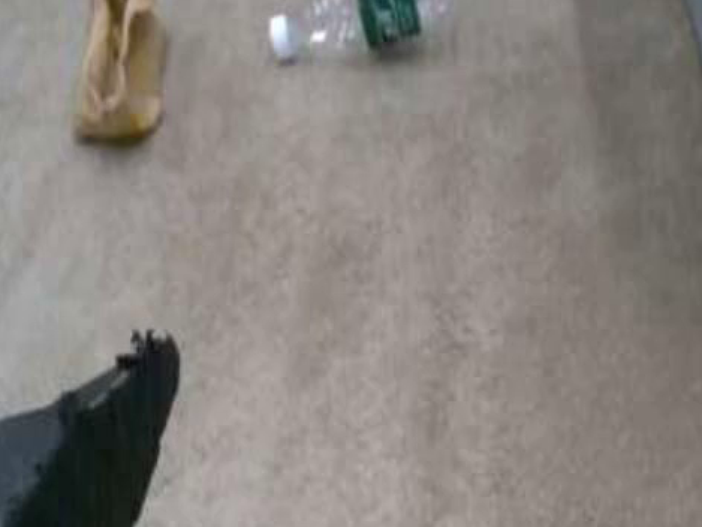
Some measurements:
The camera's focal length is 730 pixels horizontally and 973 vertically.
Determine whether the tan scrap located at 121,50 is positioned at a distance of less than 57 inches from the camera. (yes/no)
yes

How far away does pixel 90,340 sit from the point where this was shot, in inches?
22.3 inches

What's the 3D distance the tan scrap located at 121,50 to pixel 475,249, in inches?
14.9 inches

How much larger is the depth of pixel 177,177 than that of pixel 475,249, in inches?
3.7 inches

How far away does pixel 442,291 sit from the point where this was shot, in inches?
21.9 inches

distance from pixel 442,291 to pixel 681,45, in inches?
13.7 inches

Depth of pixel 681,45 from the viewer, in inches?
27.9 inches

